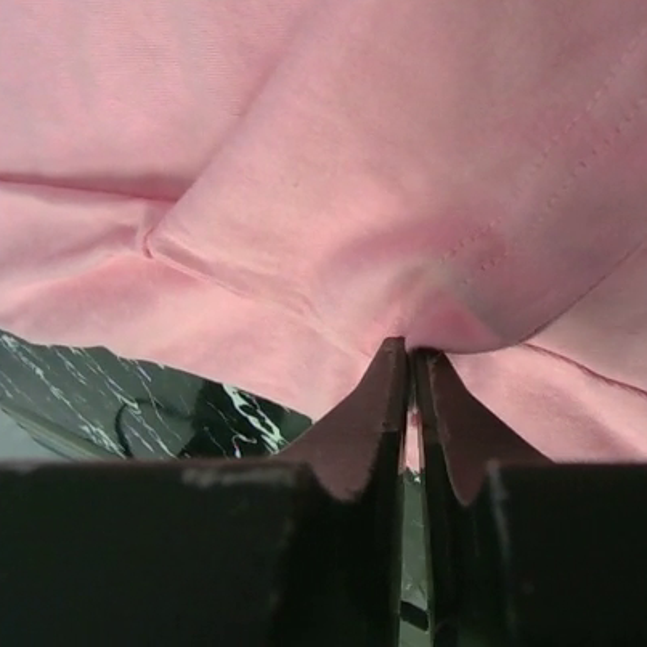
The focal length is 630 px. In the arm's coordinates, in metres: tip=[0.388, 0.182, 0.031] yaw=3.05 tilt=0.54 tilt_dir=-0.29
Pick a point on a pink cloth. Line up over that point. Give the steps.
Pink cloth: pixel (236, 132)
Spot straight below the gripper: (433, 321)
Error right in the image ~ -0.057 m
Error up in the image ~ 0.035 m
Image right, in the arm's axes = (cos(yaw), sin(yaw)) = (cos(3.05), sin(3.05)) = (-0.996, 0.091)
Image up, in the arm's axes = (-sin(yaw), cos(yaw)) = (-0.091, -0.996)
Move = error right * image right + error up * image up = -0.057 * (-0.996, 0.091) + 0.035 * (-0.091, -0.996) = (0.054, -0.040) m
New position = tip + move = (0.388, 0.182) + (0.054, -0.040) = (0.442, 0.142) m
Length of the move = sqrt(0.054**2 + (-0.040)**2) = 0.067 m
Already lined up (within 0.02 m)? 0.067 >= 0.02, so no
